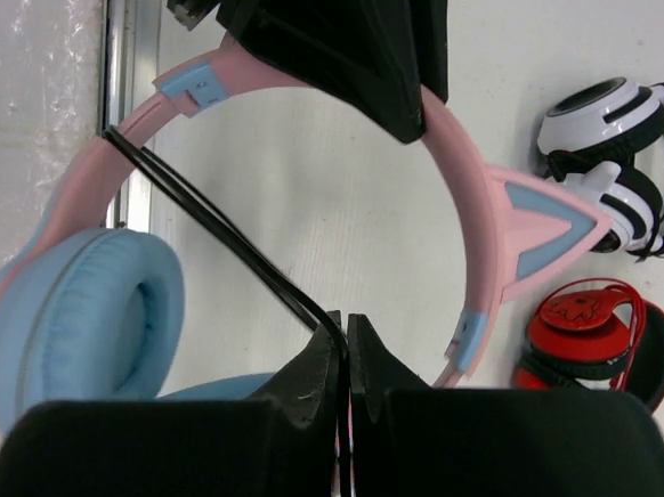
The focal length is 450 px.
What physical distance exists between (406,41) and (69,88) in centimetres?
30.0

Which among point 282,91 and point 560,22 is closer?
point 282,91

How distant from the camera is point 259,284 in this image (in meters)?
0.39

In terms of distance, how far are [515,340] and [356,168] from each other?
238 millimetres

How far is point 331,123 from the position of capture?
384mm

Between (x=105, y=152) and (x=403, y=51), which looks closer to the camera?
(x=403, y=51)

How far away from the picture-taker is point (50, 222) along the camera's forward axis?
0.566ft

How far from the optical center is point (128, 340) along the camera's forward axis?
178mm

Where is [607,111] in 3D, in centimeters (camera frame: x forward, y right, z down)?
(34.2, 21.7, -10.8)

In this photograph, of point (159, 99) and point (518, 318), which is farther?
point (518, 318)

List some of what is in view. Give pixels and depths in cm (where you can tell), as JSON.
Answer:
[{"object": "thin black cable", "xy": [224, 235]}, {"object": "earcup", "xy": [82, 316], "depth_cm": 14.8}]

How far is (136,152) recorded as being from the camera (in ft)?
0.60

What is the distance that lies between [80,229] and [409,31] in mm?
143

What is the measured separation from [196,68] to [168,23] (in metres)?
0.21

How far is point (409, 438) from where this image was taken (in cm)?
3.5

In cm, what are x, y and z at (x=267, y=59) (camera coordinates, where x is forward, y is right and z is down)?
(16.6, -2.4, -7.0)

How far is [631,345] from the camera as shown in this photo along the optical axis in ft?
1.29

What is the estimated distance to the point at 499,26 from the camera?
0.40m
